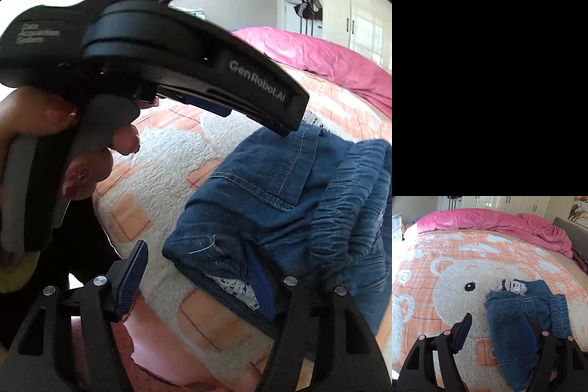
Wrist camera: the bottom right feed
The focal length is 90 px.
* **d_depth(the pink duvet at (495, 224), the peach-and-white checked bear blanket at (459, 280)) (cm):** 36.3
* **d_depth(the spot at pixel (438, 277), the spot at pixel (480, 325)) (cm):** 6.0
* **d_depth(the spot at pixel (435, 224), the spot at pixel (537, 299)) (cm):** 33.8
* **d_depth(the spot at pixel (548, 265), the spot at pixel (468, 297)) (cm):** 18.1
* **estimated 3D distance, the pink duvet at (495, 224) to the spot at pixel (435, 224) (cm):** 49.6
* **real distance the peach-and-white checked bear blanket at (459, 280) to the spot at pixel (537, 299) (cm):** 18.5
